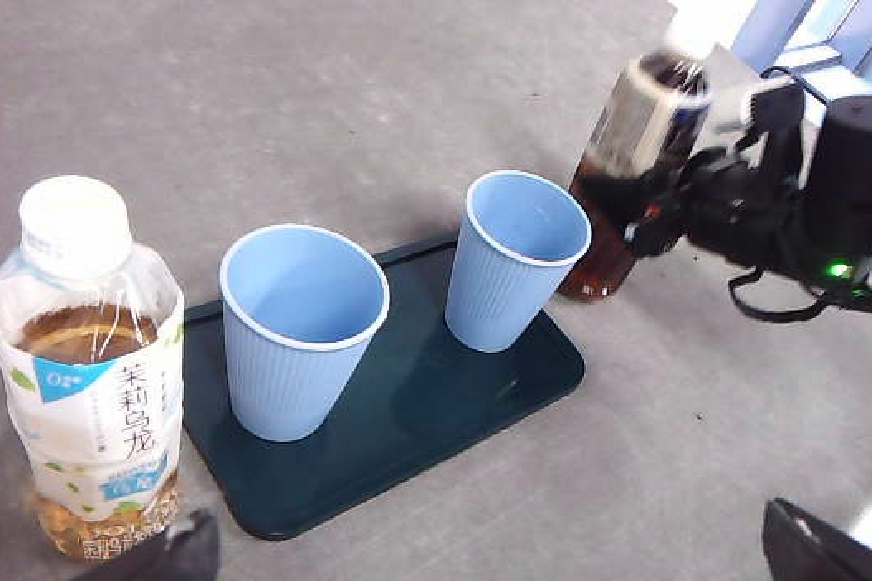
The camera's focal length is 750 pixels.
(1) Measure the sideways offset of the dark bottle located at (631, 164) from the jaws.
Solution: Best guess: 9.2 centimeters to the right.
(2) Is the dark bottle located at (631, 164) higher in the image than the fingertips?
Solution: Yes.
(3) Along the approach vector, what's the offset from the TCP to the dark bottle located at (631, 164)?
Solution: The dark bottle located at (631, 164) is 41.4 centimeters ahead.
